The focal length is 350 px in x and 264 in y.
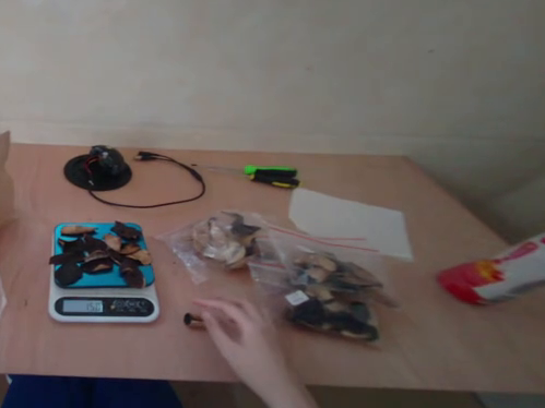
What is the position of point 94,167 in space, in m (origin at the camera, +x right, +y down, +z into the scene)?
(-0.277, -0.085, 0.558)

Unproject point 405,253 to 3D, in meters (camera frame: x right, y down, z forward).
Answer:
(0.170, 0.095, 0.697)

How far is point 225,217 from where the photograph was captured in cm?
54.9

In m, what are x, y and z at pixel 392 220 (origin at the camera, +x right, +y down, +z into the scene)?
(0.169, 0.034, 0.758)

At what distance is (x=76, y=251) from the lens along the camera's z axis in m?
0.406

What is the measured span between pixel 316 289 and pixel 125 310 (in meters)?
0.243

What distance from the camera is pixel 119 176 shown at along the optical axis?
580mm

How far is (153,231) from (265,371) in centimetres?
26.4

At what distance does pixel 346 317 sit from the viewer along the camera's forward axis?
1.715 ft

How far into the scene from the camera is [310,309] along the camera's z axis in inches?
19.92

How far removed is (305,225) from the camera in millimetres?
669

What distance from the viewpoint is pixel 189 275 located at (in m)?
0.494

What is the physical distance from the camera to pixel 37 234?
432 millimetres

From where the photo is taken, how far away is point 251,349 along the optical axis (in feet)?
1.244
